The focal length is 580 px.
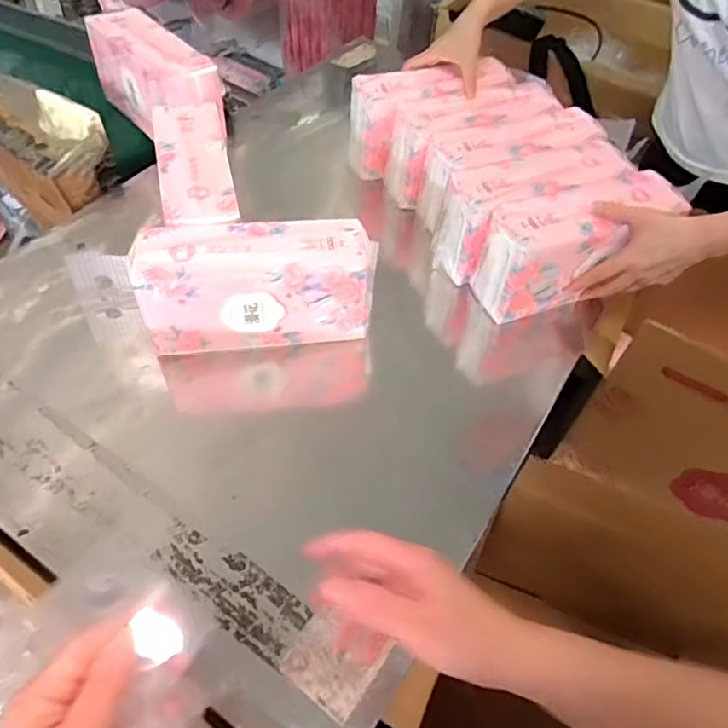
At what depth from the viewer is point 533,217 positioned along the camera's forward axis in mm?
697

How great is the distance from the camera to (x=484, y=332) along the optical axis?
2.579 ft

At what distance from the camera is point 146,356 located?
728 mm

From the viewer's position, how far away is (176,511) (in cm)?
57.9

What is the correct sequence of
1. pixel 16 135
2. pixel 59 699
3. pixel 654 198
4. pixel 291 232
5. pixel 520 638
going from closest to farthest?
pixel 59 699
pixel 520 638
pixel 291 232
pixel 654 198
pixel 16 135

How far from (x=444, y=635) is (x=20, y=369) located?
58.7cm

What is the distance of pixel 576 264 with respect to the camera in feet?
2.350

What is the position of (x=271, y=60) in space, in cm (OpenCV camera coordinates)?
(-35.8, -117.7, 223.9)

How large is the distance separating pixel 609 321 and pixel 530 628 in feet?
1.984

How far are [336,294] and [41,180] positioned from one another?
522mm

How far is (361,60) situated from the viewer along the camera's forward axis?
1.113 meters

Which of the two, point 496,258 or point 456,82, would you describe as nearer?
point 496,258

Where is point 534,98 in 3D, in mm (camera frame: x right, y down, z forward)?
(258, -401, 873)

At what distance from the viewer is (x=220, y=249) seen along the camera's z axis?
2.089 feet

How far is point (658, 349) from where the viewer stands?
72.4 centimetres

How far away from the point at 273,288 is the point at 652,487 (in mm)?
660

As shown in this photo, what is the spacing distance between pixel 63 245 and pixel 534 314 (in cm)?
65.3

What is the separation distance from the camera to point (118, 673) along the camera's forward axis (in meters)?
0.313

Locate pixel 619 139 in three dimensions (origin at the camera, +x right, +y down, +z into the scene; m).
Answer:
(0.393, -0.345, 0.889)

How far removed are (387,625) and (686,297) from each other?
1.091 metres

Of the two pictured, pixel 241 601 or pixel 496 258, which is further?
pixel 496 258

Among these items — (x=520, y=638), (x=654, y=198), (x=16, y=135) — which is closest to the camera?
(x=520, y=638)

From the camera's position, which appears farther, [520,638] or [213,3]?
[213,3]
